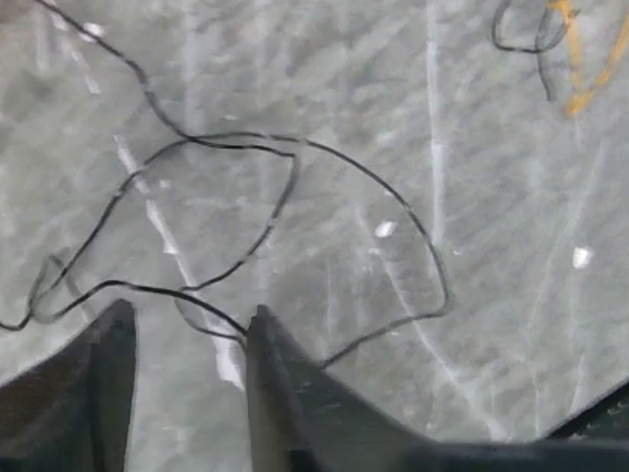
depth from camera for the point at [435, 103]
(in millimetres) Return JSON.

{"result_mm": 291}

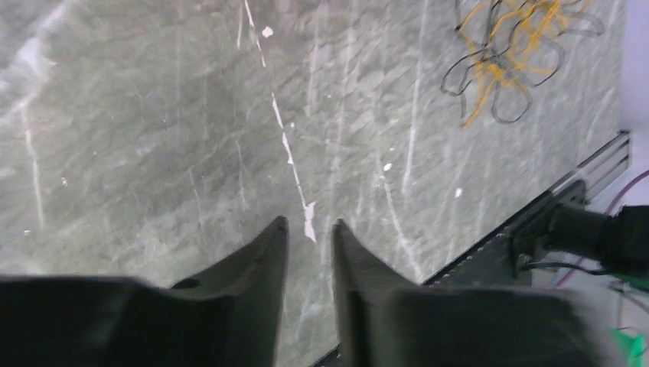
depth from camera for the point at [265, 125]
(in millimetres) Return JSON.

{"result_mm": 220}

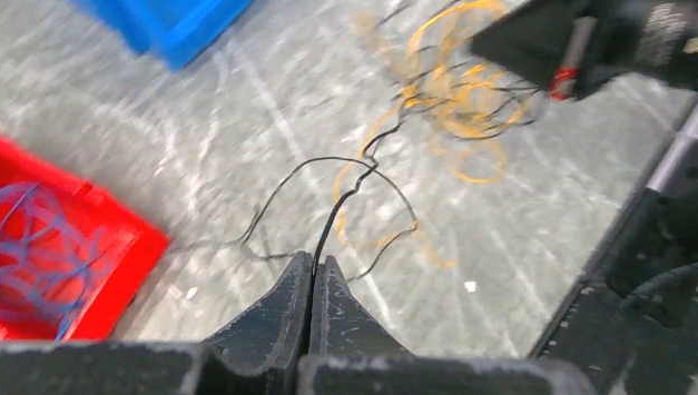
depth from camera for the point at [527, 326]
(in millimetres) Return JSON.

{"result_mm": 421}

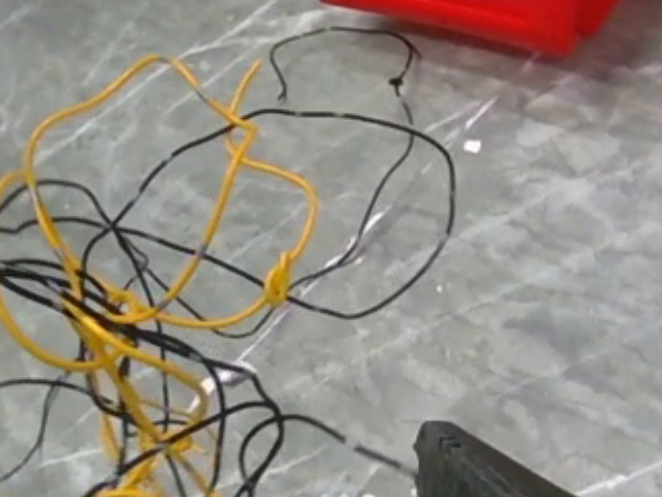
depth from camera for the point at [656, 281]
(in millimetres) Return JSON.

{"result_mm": 305}

